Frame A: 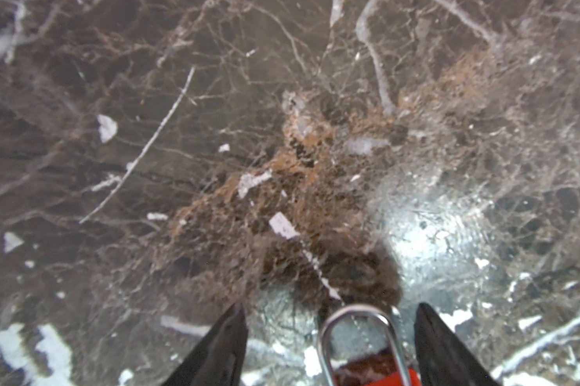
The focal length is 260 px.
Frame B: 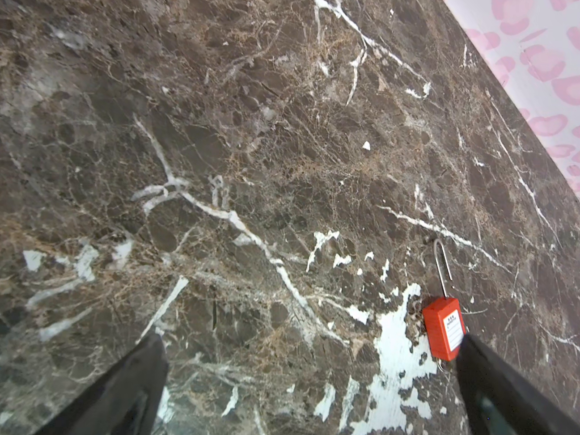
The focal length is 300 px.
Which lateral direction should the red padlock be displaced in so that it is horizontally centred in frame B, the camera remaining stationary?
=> left
